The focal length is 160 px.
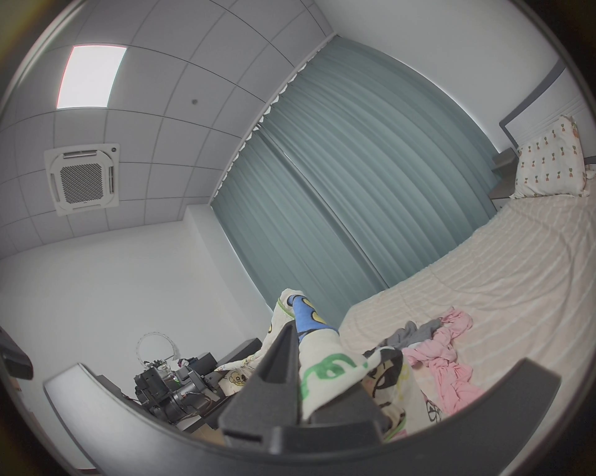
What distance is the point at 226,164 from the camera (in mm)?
2272

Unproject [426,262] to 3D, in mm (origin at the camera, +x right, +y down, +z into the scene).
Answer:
(1166, 220, 1202)

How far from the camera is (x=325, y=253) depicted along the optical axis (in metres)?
1.735

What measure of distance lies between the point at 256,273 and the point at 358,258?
151.9 cm

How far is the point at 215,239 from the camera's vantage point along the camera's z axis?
2436mm

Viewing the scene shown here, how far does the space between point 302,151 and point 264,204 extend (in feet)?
2.715

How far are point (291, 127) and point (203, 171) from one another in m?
1.442

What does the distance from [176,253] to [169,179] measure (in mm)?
1158

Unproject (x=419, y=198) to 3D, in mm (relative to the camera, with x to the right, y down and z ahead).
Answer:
(1054, -342, 1166)

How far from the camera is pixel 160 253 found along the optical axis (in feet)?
6.619

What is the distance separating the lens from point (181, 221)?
8.478 ft

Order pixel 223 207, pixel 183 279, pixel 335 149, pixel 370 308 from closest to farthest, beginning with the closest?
pixel 370 308 < pixel 335 149 < pixel 183 279 < pixel 223 207

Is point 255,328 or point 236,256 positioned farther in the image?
point 236,256

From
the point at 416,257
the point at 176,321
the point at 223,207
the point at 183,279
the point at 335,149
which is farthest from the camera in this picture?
the point at 223,207

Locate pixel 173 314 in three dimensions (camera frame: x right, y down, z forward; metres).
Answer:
(-1.667, 1.021, 1.692)

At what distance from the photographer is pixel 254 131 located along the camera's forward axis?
1.974m

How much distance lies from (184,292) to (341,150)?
2713mm

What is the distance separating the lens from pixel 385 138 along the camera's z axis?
3.966 ft

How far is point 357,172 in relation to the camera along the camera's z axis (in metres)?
1.410

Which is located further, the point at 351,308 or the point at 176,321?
the point at 176,321

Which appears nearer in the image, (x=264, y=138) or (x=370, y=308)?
(x=370, y=308)

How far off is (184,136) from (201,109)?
376mm

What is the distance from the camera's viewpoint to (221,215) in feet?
8.613
